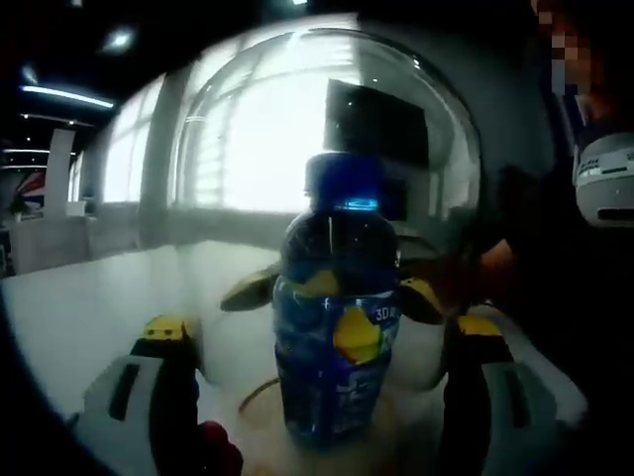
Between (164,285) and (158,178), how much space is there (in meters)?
1.919

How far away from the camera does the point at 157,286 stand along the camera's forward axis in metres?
0.397

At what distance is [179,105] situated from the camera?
159.2 centimetres

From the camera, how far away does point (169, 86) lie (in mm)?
1619

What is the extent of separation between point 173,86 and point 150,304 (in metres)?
2.717

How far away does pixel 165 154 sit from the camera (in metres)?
1.637

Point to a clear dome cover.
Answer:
(258, 128)

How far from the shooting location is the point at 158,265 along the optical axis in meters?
0.545

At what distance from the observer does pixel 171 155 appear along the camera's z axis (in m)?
1.618

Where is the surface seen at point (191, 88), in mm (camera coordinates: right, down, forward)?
(-1419, -1526, 1554)

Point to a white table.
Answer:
(68, 317)

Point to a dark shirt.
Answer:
(548, 263)

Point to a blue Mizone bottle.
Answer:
(338,336)

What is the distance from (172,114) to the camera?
5.292 feet

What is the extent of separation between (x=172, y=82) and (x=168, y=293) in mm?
2777

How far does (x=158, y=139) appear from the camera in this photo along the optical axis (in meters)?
1.663

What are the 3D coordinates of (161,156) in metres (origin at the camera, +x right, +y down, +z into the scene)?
(-1.711, -0.783, 1.648)
